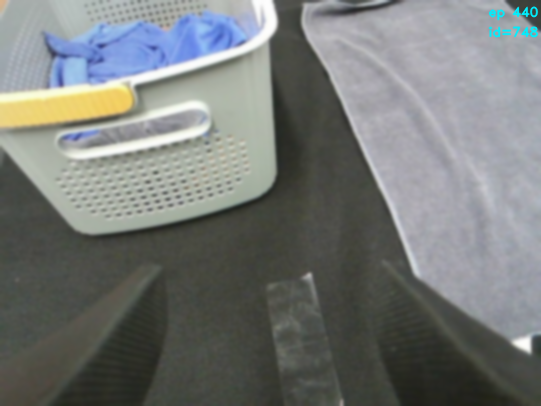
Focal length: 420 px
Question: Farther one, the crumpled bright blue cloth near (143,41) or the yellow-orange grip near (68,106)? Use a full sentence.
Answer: Between the crumpled bright blue cloth near (143,41) and the yellow-orange grip near (68,106), the object deeper in the scene is the crumpled bright blue cloth.

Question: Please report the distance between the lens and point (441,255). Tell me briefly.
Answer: The depth at point (441,255) is 39.2 cm.

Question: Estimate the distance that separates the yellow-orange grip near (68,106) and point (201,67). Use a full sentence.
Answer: In the real scene, the yellow-orange grip near (68,106) and point (201,67) are separated by 9.6 cm, point to point.

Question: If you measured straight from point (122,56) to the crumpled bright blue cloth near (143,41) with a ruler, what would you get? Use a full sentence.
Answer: Point (122,56) and the crumpled bright blue cloth near (143,41) are 3.5 cm apart.

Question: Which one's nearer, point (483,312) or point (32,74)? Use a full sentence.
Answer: Of point (483,312) and point (32,74), the one in front from the camera's view is point (483,312).

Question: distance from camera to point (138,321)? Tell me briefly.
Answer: The image puts point (138,321) at a depth of 9.6 cm.

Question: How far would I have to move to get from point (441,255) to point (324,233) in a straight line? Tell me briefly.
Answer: As the crow flies, point (441,255) to point (324,233) is 11.0 cm.

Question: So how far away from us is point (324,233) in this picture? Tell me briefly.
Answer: Looking through the camera, point (324,233) is about 41.9 cm away.

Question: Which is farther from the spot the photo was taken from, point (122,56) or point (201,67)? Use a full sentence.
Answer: Between point (201,67) and point (122,56), the one that lies farther from the camera is point (122,56).

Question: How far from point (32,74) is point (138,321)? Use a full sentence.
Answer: A string stretched from point (138,321) to point (32,74) would measure 46.4 cm.

